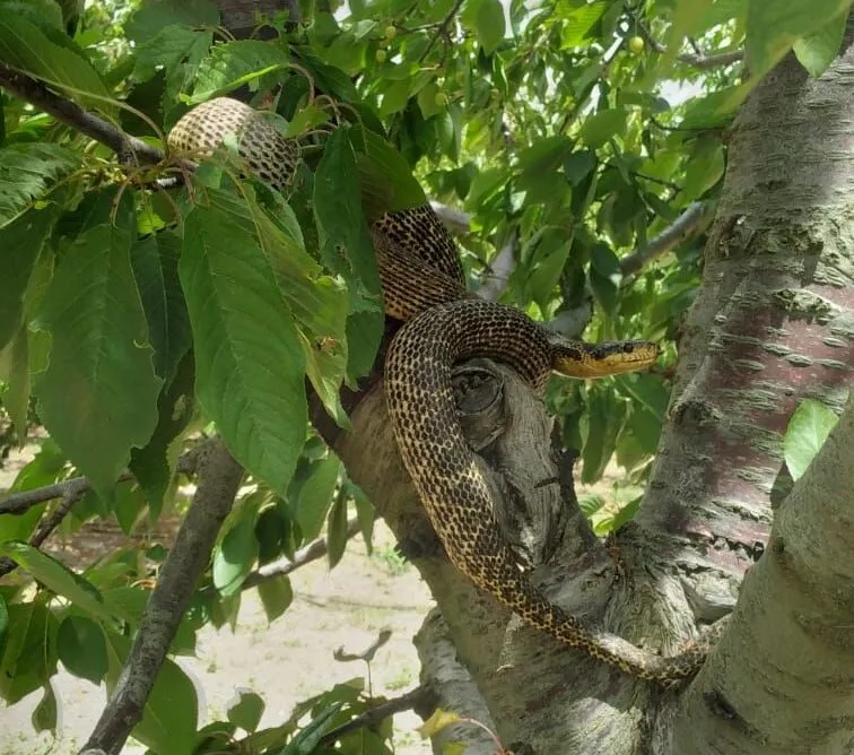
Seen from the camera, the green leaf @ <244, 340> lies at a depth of 51.5 cm.
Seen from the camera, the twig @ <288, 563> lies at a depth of 114.6 cm.
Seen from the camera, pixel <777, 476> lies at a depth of 73.9 cm.
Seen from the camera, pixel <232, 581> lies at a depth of 100.0 cm.
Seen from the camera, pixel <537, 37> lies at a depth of 123.5 cm.
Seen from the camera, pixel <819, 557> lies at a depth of 57.5 cm.
